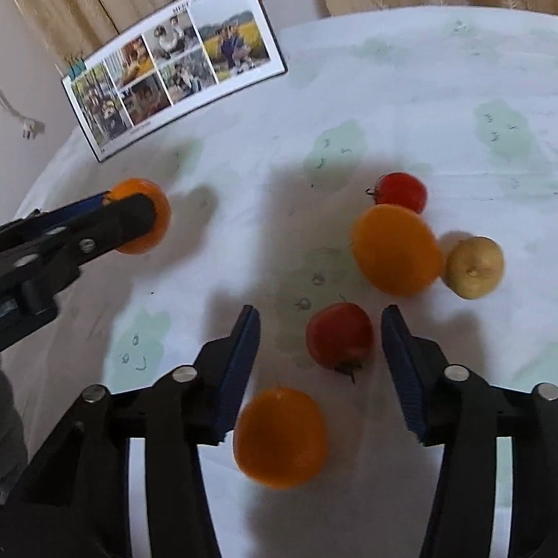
What's the distance to the yellowish fruit at pixel 475,267 from the camera position in centimetres?
12.0

Jaw opening for the red tomato at pixel 340,332 in centimetres?
2.7

